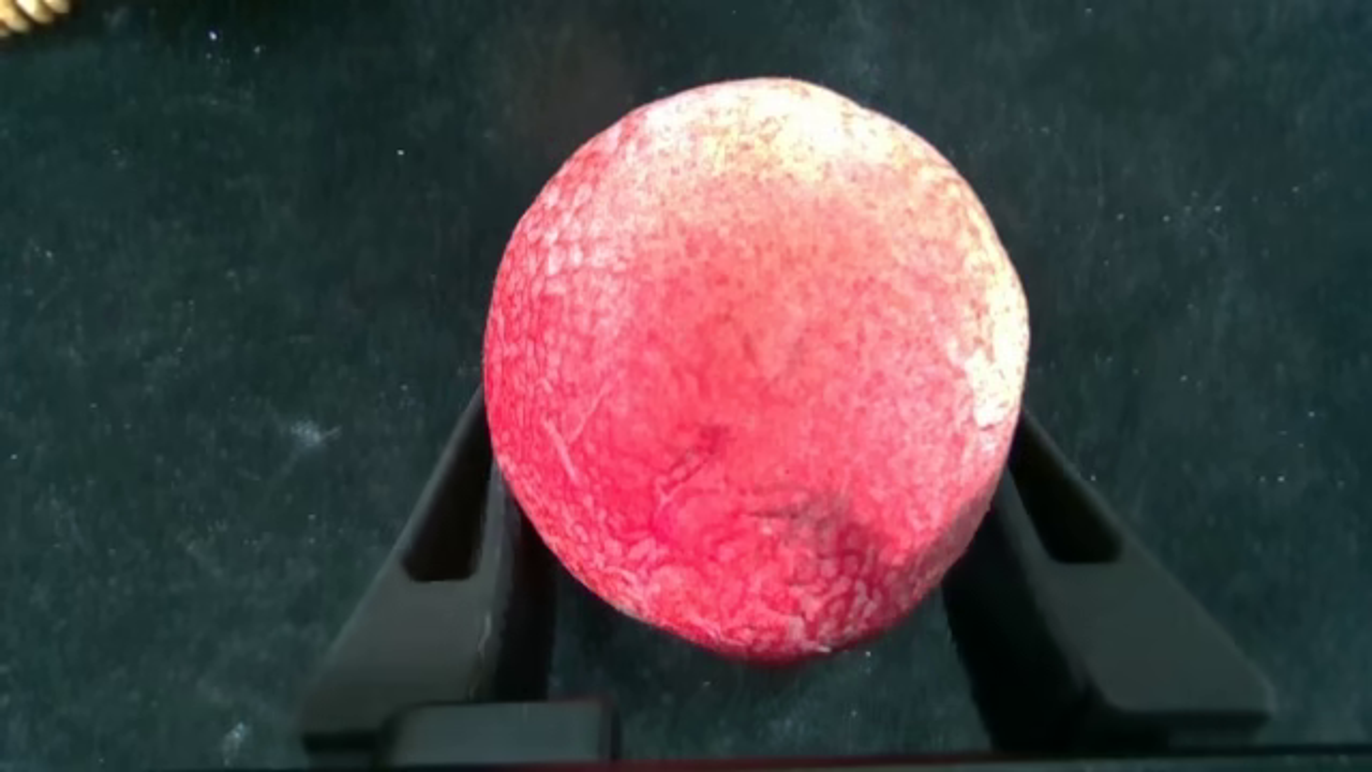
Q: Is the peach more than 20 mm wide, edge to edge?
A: Yes
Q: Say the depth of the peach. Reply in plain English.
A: 63 mm from the camera.
